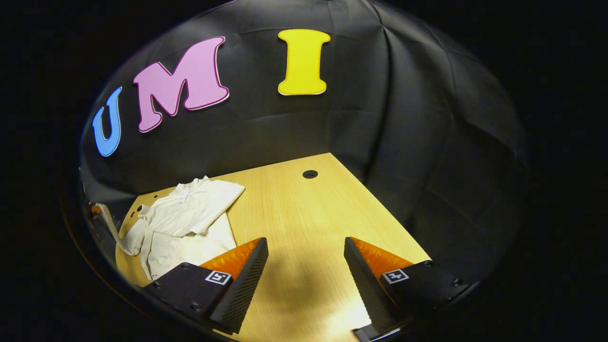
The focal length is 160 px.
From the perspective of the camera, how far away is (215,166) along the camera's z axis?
1.798ft

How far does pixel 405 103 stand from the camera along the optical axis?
1.549 feet

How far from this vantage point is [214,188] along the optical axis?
47.9 centimetres

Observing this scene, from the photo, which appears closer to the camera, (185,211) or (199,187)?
(185,211)

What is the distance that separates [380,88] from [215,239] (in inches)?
33.83

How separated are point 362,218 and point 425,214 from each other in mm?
496

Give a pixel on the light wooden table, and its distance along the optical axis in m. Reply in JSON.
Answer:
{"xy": [304, 213], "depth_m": 0.393}

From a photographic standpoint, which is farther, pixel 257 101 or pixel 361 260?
pixel 257 101

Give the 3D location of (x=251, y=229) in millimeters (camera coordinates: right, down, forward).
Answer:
(-135, 158, 351)

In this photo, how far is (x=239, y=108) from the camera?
1.371 feet

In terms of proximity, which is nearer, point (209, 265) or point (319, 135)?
point (209, 265)

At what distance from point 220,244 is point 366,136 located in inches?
28.36

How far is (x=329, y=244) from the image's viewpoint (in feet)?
0.994

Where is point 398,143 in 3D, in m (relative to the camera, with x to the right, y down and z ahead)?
(0.415, -0.159, 0.569)

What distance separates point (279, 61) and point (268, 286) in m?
0.668

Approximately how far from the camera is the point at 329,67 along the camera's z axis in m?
0.415

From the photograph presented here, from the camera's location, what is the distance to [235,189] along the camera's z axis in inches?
18.56

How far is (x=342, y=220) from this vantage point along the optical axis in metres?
0.363
